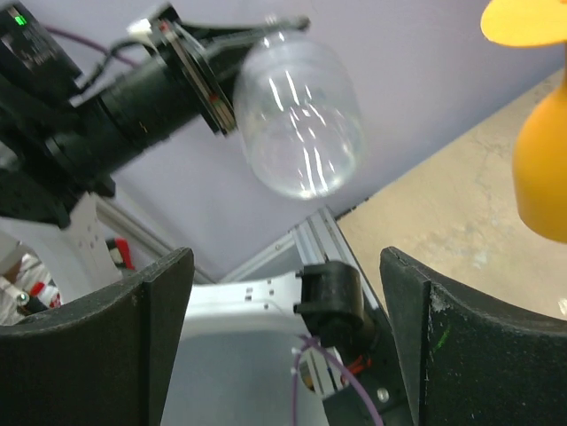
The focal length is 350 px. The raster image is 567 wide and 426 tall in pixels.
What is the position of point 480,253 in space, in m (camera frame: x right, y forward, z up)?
(0.262, 0.473, -0.049)

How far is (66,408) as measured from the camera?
0.068 meters

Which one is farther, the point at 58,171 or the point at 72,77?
the point at 58,171

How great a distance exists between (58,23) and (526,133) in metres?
0.604

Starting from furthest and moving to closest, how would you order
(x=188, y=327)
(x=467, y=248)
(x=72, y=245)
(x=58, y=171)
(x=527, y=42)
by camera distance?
(x=467, y=248) > (x=188, y=327) > (x=72, y=245) > (x=58, y=171) > (x=527, y=42)

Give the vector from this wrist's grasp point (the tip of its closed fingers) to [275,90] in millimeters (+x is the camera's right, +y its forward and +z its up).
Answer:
(-6, 20, 78)

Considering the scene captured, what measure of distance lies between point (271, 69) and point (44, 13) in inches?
19.92

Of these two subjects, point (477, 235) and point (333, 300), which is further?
point (477, 235)

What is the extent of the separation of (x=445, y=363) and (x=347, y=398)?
40.8cm

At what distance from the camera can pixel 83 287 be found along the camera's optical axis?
0.383 metres

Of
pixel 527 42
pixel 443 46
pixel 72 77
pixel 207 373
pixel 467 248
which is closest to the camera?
pixel 527 42

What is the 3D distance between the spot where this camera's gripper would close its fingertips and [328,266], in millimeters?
276

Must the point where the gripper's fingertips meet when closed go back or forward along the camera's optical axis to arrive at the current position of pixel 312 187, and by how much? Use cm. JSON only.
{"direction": "forward", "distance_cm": 3.4}

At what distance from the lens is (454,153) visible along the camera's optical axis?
61.8 centimetres

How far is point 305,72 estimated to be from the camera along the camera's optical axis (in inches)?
6.80

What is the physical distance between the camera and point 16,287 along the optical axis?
1.026 metres

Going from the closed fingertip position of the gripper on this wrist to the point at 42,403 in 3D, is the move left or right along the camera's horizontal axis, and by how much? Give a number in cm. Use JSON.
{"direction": "left", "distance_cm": 4.3}

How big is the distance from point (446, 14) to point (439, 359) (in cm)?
62.5

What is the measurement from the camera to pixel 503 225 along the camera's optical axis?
47.9cm

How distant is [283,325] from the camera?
0.411 meters

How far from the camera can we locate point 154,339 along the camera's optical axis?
0.348 ft

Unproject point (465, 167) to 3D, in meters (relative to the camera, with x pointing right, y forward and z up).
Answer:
(0.297, 0.582, 0.085)

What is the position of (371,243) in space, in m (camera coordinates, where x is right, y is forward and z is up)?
(0.142, 0.600, -0.044)

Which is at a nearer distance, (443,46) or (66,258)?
(66,258)

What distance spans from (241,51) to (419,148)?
53.1 centimetres

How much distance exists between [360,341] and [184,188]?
0.408 meters

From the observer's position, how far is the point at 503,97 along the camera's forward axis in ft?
2.127
